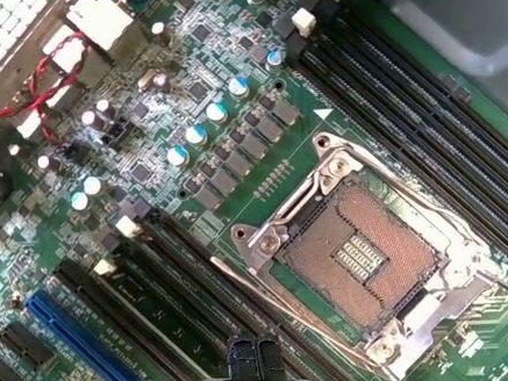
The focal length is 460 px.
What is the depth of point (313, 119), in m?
0.207
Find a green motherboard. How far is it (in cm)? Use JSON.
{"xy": [197, 149], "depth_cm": 21.1}
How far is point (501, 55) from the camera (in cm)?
17.8
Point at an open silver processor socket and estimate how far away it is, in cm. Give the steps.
Location: (359, 252)
Edges: (293, 191), (440, 322)
Span in the image = √((440 - 293)² + (322 - 191)²) = 197 px
Physical span ≈ 8.5 cm
Depth = focal length × physical span / span in the image = 460 × 8.5 / 197 = 19.8 cm
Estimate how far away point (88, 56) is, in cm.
19.0
